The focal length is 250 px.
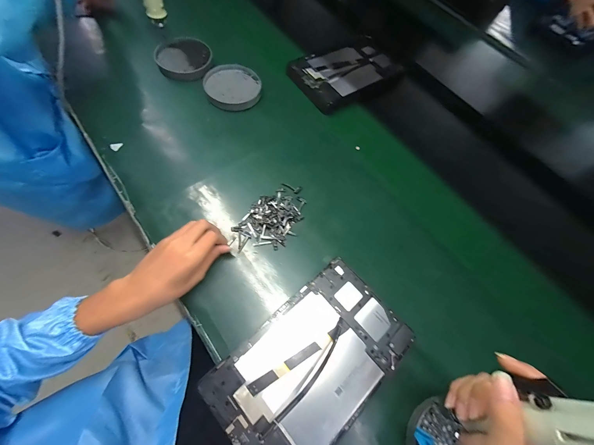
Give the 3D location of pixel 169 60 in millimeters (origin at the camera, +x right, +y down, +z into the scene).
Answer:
(-268, -339, 525)

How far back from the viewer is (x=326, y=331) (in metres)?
0.331

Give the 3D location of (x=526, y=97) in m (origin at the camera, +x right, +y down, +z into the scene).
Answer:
(0.931, -0.509, 1.017)

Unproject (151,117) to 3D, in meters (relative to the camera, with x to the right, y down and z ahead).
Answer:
(-0.272, -0.197, 0.471)

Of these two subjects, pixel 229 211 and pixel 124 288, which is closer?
pixel 124 288

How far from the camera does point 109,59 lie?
1.814 feet

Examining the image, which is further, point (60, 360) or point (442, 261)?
point (442, 261)

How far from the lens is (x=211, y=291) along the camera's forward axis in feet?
1.179

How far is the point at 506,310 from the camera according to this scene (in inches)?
15.60

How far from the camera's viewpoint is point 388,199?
48.8cm

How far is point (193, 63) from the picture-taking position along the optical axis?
20.99 inches

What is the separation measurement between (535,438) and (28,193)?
93.2 cm

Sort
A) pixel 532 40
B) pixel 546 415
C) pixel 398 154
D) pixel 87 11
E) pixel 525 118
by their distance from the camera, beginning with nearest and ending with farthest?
pixel 546 415
pixel 398 154
pixel 87 11
pixel 532 40
pixel 525 118

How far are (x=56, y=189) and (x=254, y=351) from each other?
65.1 cm

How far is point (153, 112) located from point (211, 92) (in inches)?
4.59

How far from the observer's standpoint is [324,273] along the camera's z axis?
1.172ft

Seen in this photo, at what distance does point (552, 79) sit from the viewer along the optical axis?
916mm

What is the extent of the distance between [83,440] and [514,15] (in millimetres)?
1435

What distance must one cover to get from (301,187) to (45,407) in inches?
17.98

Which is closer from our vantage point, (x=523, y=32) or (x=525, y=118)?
(x=523, y=32)

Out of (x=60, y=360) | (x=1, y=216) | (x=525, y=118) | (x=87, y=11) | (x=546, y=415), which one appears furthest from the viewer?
(x=1, y=216)

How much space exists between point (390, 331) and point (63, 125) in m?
0.761

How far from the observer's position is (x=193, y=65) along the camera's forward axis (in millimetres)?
533
